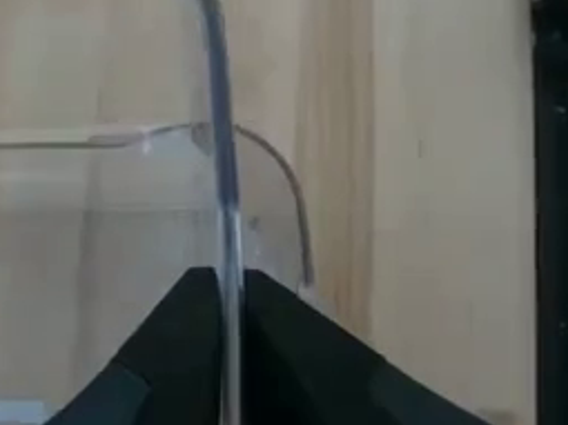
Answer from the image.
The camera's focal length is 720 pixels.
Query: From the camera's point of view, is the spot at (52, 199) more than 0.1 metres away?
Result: Yes
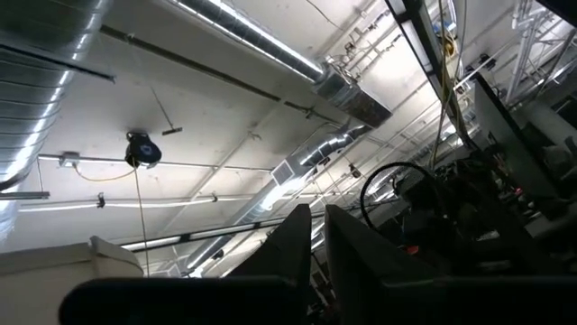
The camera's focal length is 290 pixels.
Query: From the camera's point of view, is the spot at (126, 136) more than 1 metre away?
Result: Yes
